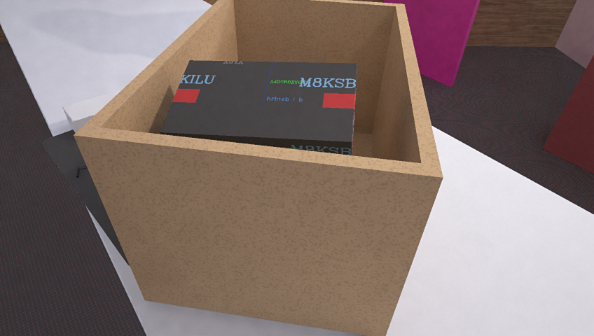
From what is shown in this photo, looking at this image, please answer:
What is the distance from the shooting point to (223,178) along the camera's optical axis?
0.908ft

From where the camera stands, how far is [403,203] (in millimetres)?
265

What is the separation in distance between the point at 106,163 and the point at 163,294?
17.7cm

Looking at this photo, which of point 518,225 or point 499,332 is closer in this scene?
point 499,332

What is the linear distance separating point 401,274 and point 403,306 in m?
0.124

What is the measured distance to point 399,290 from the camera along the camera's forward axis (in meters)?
0.330

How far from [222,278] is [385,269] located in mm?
155

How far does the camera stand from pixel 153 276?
0.379 metres

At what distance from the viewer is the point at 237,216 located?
301 millimetres

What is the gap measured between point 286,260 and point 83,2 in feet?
4.166

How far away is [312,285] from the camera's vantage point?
1.135ft

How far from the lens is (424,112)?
30.8cm

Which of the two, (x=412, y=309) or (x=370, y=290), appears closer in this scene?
(x=370, y=290)

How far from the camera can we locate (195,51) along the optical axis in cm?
43.8

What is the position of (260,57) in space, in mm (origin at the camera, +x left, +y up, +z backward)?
(58, 179, -605)

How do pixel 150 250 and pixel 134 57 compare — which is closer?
pixel 150 250

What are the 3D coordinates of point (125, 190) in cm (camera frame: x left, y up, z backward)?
(13.8, -1.8, -30.1)
